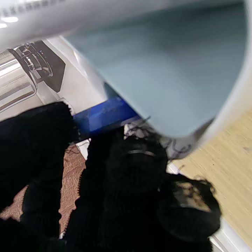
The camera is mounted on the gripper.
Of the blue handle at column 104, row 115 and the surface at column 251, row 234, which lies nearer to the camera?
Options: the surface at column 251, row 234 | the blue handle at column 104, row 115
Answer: the blue handle at column 104, row 115
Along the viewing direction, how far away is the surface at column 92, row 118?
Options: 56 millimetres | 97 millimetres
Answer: 97 millimetres
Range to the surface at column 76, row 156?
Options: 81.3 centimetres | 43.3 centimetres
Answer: 43.3 centimetres
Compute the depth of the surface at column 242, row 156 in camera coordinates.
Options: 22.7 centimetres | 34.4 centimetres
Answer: 22.7 centimetres
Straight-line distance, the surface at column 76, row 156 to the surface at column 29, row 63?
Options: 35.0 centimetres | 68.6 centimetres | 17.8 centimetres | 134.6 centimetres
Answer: 35.0 centimetres
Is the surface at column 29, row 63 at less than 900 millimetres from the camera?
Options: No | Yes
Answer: Yes
